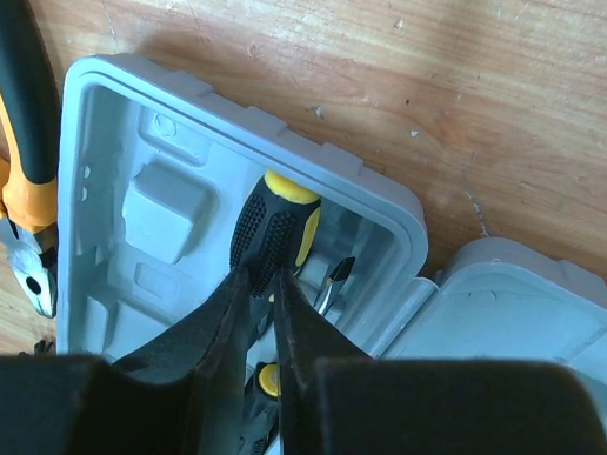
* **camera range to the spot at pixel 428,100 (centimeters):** 12.9
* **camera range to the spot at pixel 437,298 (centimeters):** 14.1
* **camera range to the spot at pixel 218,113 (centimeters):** 13.0
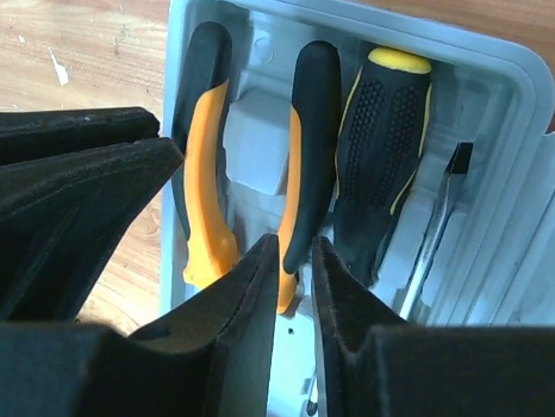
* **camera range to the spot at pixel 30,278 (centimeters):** 13.0
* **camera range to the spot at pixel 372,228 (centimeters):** 14.5
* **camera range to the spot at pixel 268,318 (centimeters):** 11.6
